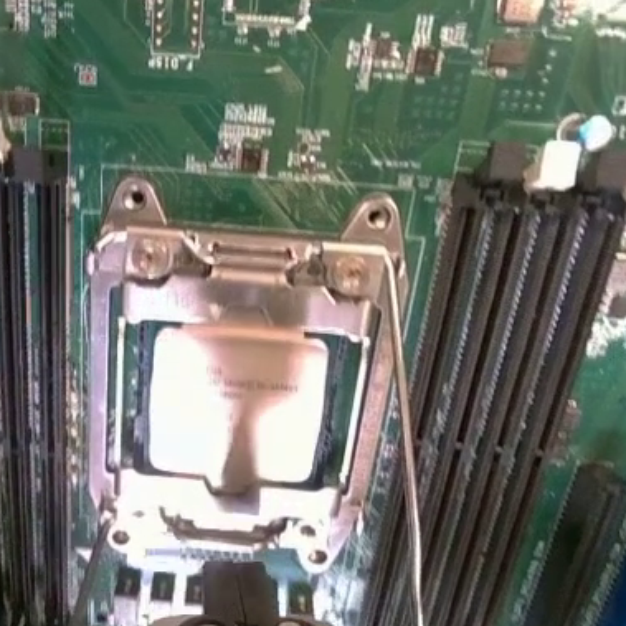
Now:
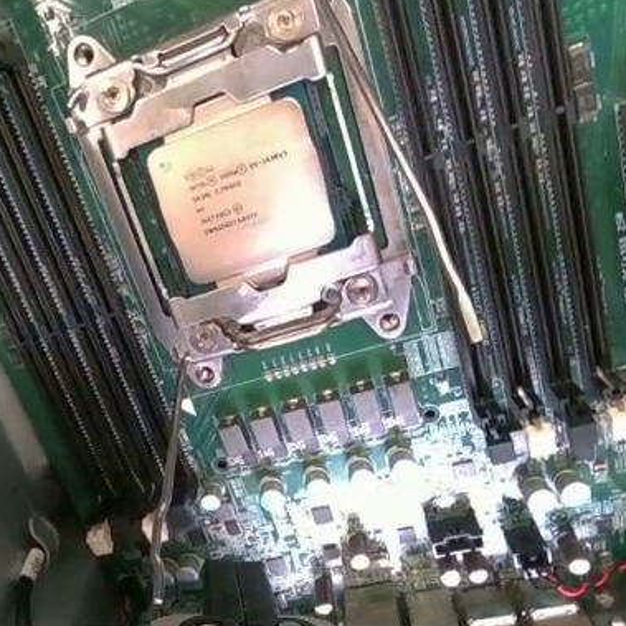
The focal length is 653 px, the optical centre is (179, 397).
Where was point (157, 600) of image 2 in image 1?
out of view
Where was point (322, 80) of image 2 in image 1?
[359, 341]
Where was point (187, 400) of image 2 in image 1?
[90, 549]
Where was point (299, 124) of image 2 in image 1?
[320, 369]
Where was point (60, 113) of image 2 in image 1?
[81, 239]
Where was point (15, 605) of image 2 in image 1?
out of view
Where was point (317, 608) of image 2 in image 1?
out of view
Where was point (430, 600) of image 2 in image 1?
out of view
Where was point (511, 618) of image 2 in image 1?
out of view
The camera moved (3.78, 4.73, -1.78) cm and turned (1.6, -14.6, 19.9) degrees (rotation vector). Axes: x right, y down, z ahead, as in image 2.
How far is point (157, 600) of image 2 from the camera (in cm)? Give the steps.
Match in image 1: out of view, so can't triangulate
Depth ≈ 23.3 cm
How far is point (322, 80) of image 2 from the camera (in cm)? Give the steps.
Match in image 1: (359, 341)
Lens distortion: small
With the camera's turn undone = (359, 341) rotated by (-1.6, 14.6, -19.9) degrees = (520, 260)
Shift in x = 520 - 322 = 198 px
Pixels from centre = 520 - 179 = 341 px
Depth = (focal length × move right - pixels from centre × move ahead) / shift = (653 × 3.78 - 341 × (-1.78)) / 198 = (2468.34 - (-606.98)) / 198 = 3075.32 / 198 = 15.5 cm
